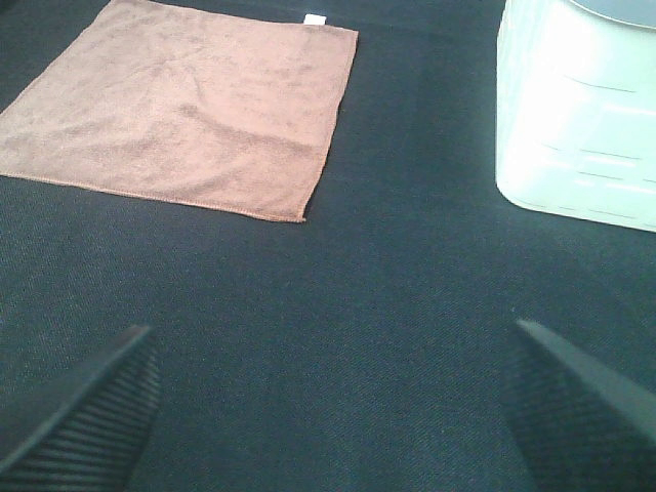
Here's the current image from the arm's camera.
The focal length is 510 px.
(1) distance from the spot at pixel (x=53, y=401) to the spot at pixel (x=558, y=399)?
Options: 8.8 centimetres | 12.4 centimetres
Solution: 8.8 centimetres
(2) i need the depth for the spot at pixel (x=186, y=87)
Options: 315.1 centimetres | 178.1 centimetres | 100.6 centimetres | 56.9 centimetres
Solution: 56.9 centimetres
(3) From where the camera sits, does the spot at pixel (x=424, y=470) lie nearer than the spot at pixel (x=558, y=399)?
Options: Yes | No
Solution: No
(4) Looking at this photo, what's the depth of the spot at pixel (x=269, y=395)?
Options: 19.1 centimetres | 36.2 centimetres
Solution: 36.2 centimetres
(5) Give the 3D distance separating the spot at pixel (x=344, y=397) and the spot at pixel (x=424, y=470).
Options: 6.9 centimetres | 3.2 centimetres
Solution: 6.9 centimetres
